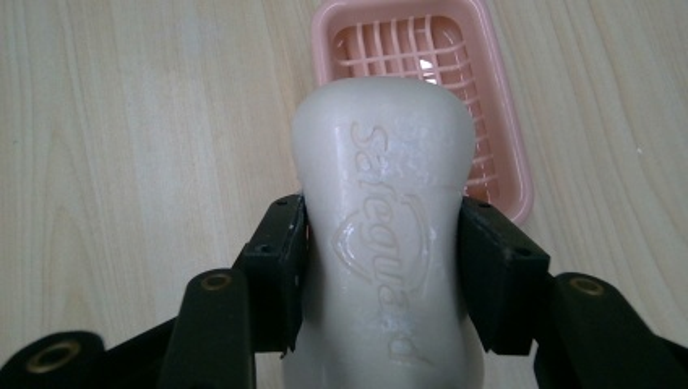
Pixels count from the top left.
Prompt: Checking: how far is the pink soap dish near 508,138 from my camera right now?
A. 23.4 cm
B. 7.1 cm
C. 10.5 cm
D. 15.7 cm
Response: D. 15.7 cm

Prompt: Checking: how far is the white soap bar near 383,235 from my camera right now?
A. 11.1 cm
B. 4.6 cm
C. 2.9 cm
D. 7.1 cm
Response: D. 7.1 cm

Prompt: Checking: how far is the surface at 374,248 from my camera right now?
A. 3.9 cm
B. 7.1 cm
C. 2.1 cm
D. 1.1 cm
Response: B. 7.1 cm

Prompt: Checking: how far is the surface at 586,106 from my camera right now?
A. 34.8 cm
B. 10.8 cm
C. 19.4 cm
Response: C. 19.4 cm

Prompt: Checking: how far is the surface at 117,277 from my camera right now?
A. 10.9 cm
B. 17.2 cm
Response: B. 17.2 cm

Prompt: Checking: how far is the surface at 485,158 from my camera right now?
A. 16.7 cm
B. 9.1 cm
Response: A. 16.7 cm

